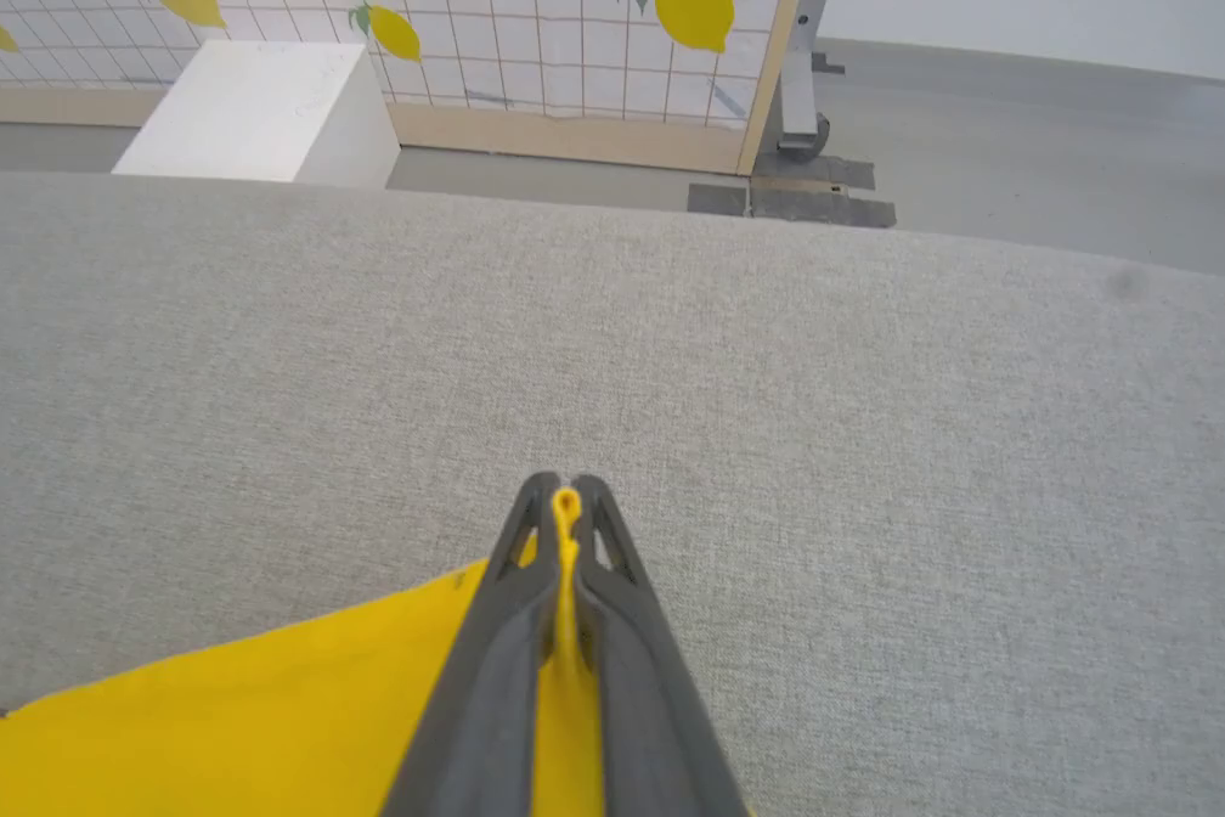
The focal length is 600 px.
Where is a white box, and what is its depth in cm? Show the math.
Location: (264, 111)
Opposite edges: (158, 104), (389, 118)
Apparent size = √((389 - 158)² + (118 - 104)²) = 231 px
True size ≈ 26.3 cm
Depth = focal length × true size / apparent size = 600 × 26.3 / 231 = 68.3 cm
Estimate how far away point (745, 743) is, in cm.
17.1
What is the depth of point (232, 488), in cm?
21.4
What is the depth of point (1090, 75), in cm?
72.9
